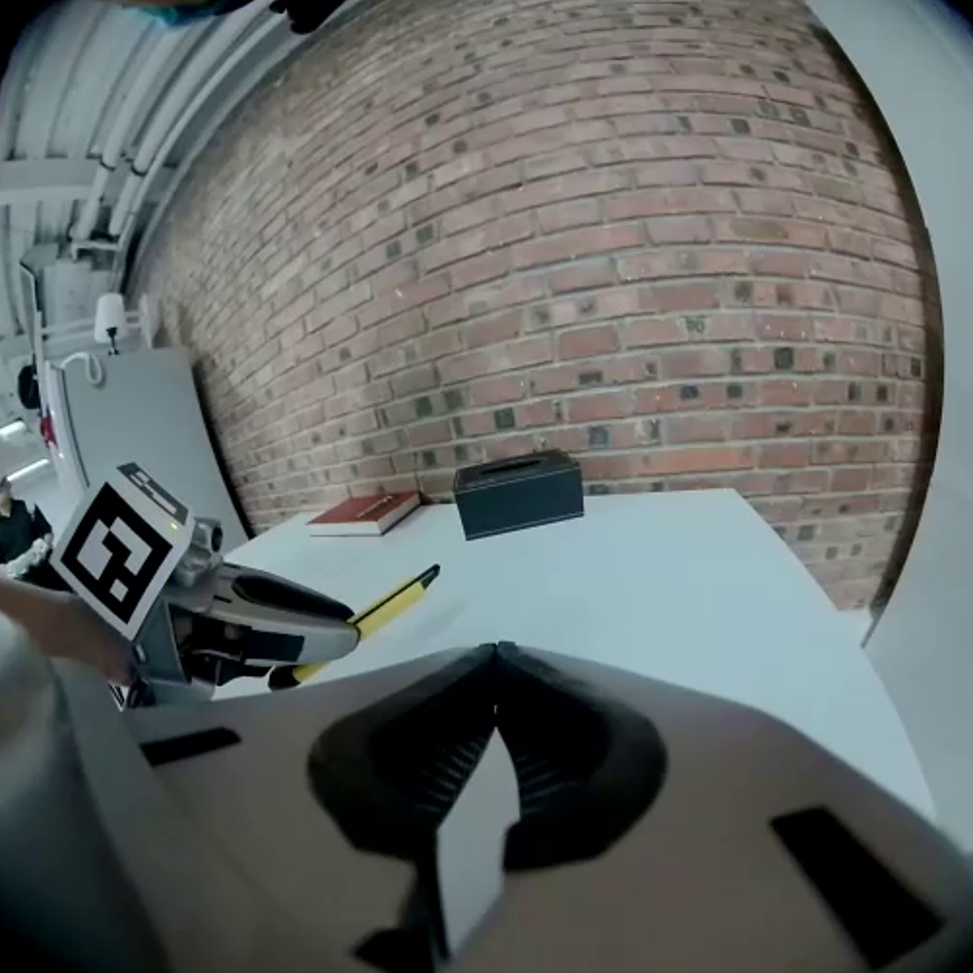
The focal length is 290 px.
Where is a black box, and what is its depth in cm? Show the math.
Position in the image: (516, 491)
Endpoints: (458, 506), (583, 479)
Apparent span = sqrt((583 - 458)^2 + (506 - 479)^2) = 128 px
Real span: about 19.8 cm
Depth = focal length * real span / apparent span = 290 * 19.8 / 128 = 44.9 cm
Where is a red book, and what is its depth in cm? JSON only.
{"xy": [367, 512], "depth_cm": 61.0}
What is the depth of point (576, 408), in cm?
51.5
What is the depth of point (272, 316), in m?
0.617
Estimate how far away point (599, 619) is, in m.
0.262
